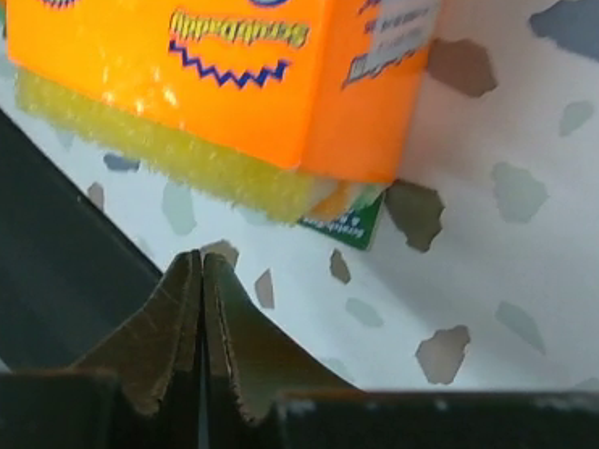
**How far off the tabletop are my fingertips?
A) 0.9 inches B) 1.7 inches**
B)

